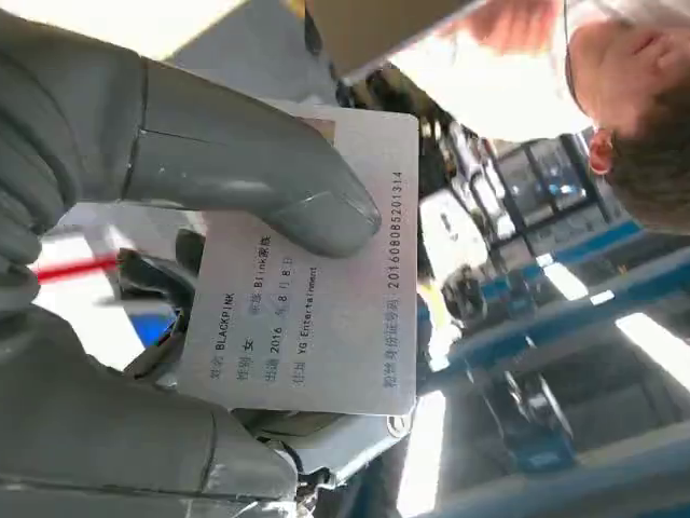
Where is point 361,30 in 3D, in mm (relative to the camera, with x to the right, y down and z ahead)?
(10, -135, 276)

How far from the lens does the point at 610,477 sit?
1.724m

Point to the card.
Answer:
(316, 292)

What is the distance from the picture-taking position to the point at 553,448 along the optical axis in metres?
1.789

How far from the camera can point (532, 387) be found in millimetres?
2003

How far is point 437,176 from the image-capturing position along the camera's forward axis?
6.710 ft

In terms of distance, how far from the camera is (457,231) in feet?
6.533

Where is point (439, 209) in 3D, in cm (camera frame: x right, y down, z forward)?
(40.4, -20.9, 198.8)

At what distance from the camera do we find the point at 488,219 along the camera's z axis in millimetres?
2178

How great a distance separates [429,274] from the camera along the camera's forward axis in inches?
80.80

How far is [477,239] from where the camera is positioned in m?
1.997
